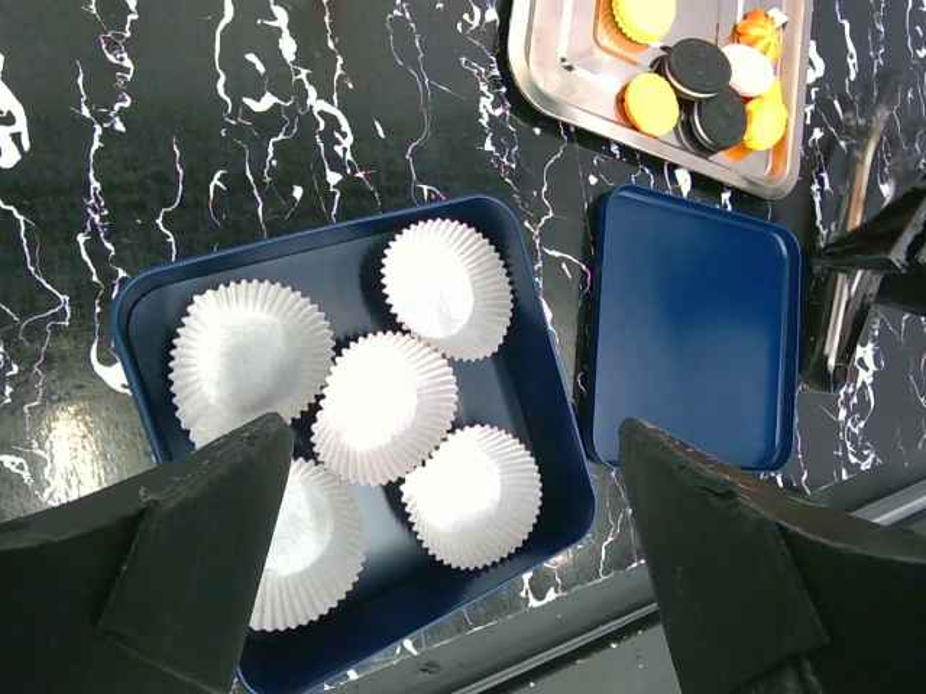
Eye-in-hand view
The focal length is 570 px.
Would a gripper starting at the right edge of the image have more or less risk of hitting the blue lid @ column 696, row 321 than one at the left edge?
Answer:
More.
If the gripper must move toward the black cookie @ column 696, row 68, should it shift left or right in the camera image?
Answer:
Right.
If you pull the black cookie @ column 696, row 68 toward the centre of the photo, on which side of it are you, right or left?
Answer:
Left.
